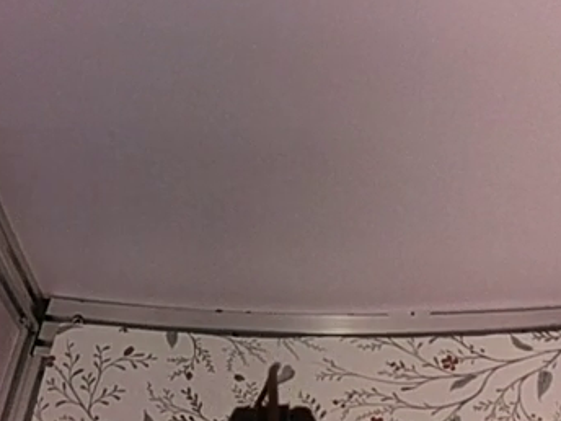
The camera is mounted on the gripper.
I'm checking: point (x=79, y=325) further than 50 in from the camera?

no

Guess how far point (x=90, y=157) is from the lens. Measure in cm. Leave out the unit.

40.3

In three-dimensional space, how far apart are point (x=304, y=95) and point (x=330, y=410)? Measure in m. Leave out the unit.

0.266

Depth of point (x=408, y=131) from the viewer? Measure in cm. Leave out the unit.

37.6

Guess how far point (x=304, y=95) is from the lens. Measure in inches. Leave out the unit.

14.1

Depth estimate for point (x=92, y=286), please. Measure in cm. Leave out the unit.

52.4

